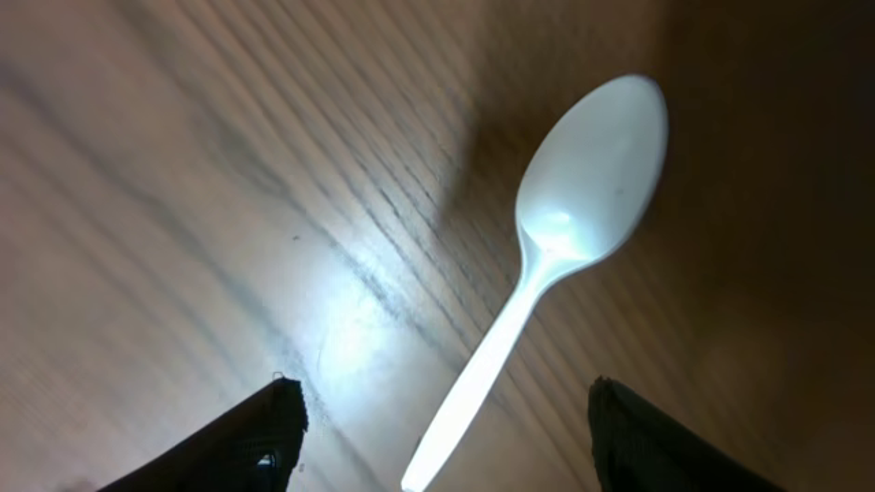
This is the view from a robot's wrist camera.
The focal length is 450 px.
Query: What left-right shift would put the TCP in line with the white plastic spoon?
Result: 4.6 cm right
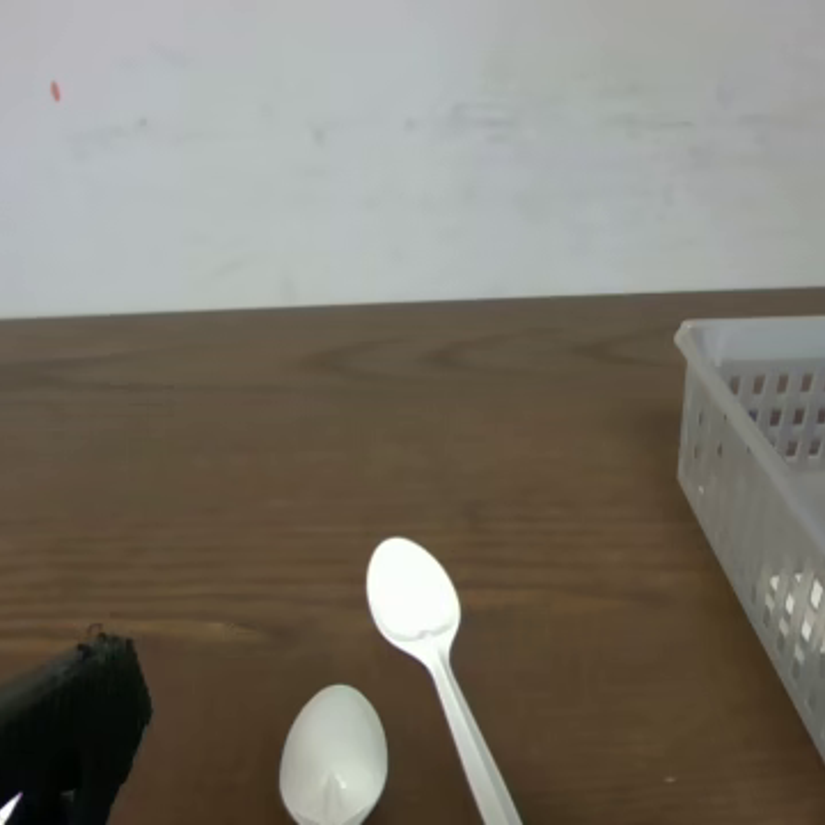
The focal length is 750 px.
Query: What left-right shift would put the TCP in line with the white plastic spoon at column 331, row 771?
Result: 5.2 cm left
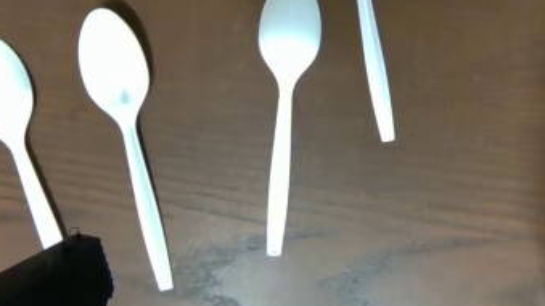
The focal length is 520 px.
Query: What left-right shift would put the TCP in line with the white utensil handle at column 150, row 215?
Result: 11.5 cm left
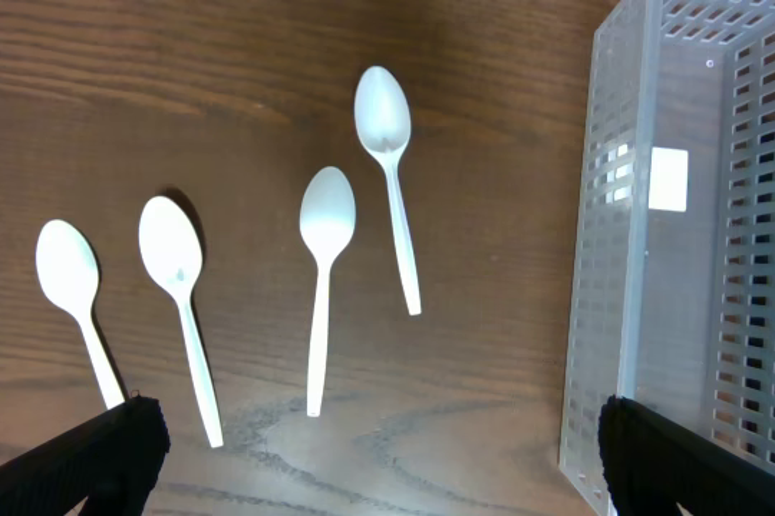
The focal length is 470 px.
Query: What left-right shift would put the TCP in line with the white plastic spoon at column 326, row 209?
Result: 3.4 cm left
